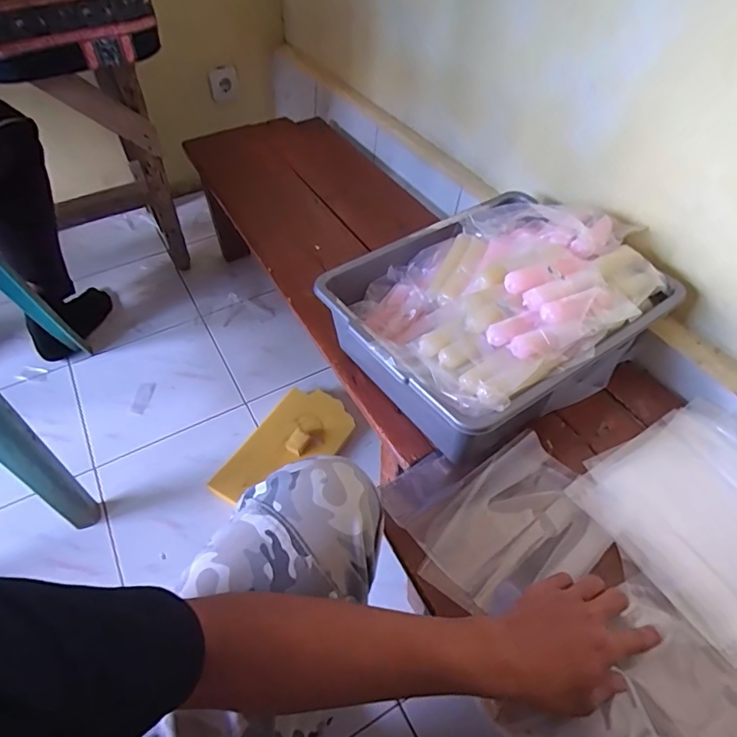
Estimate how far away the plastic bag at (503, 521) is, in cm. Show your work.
Edges: (419, 574), (573, 474)
Actual size ~ 20.3 cm
Apparent size = sqrt((573 - 419)**2 + (574 - 474)**2) = 184 px
Focal length ~ 510 px
Distance from the camera = focal length * actual size / apparent size = 510 * 20.3 / 184 = 56.3 cm
